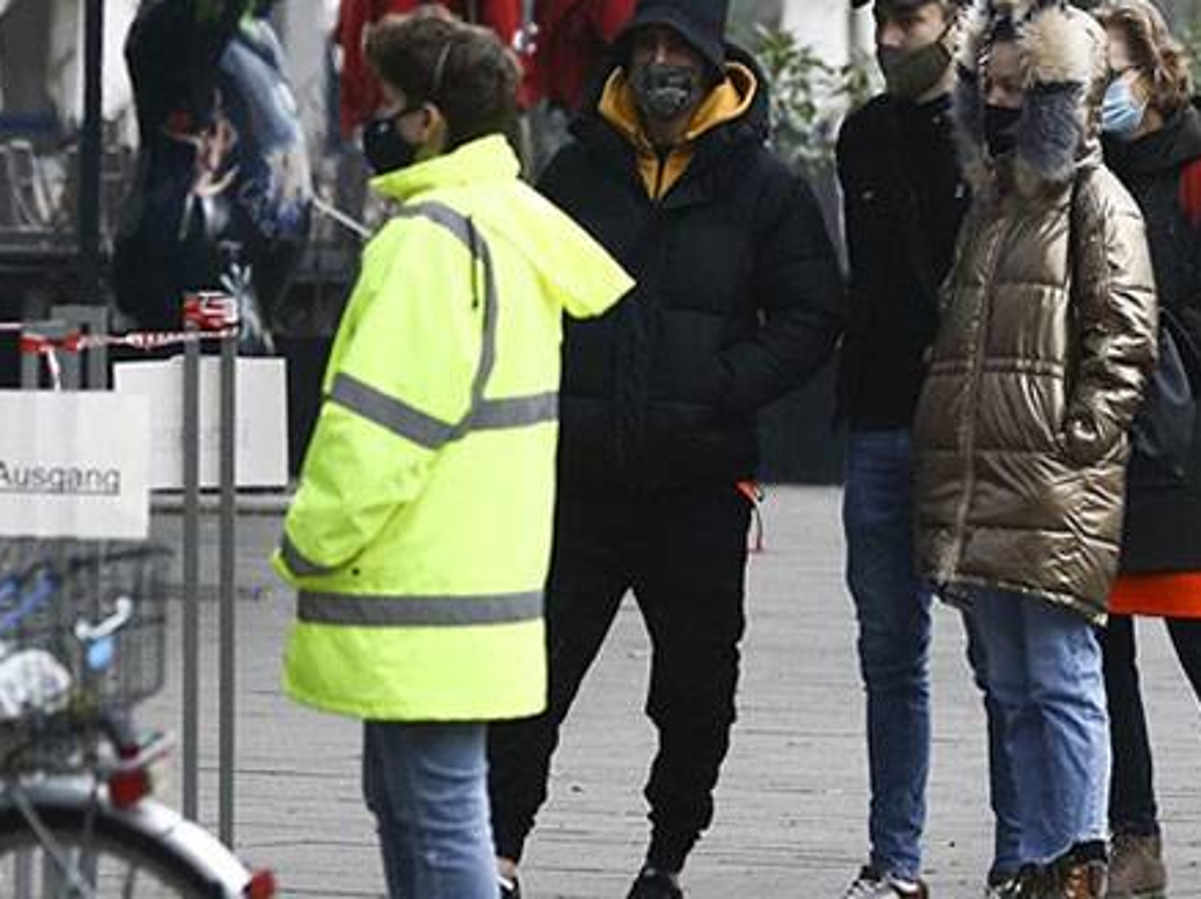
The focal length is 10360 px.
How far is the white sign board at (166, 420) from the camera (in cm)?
1951.6
